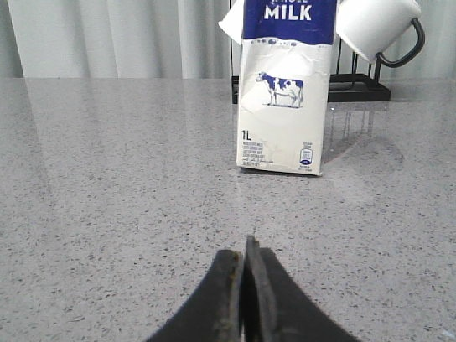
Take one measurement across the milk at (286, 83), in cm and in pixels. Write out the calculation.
Real size ~ 7.1 cm
Edges: (239, 80), (328, 87)
Apparent size = sqrt((328 - 239)**2 + (87 - 80)**2) = 89 px
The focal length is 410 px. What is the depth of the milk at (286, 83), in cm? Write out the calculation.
Distance = focal length * real size / apparent size = 410 * 7.1 / 89 = 32.7 cm
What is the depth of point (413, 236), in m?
0.28
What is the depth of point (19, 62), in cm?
77.9
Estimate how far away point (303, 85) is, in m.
0.33
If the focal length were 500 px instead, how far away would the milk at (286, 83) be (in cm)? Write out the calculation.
Distance = focal length * real size / apparent size = 500 * 7.1 / 89 = 39.9 cm
